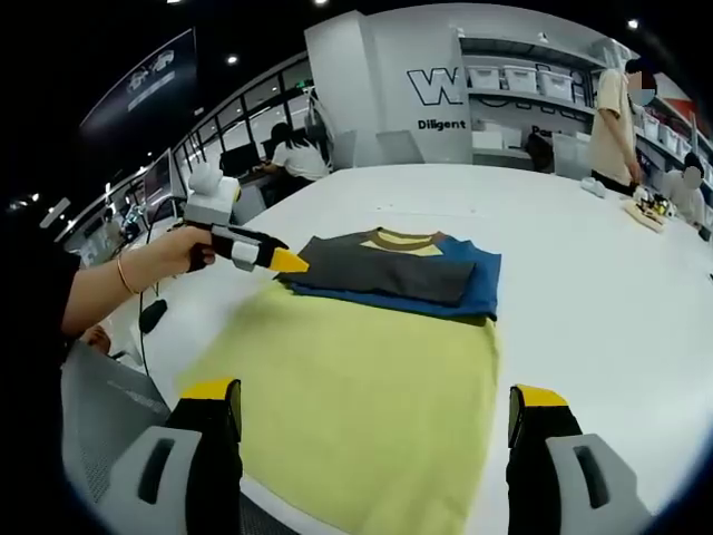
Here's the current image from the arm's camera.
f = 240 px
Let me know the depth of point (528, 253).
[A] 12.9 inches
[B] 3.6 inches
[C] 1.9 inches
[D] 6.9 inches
[A] 12.9 inches
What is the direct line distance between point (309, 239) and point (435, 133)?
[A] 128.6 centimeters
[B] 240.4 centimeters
[B] 240.4 centimeters
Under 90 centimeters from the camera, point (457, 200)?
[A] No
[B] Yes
[B] Yes
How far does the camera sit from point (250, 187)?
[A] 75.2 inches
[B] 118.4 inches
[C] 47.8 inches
[A] 75.2 inches
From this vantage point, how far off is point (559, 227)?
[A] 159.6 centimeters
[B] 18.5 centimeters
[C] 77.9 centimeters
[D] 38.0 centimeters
[D] 38.0 centimeters
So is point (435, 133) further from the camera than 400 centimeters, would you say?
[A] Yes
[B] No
[B] No
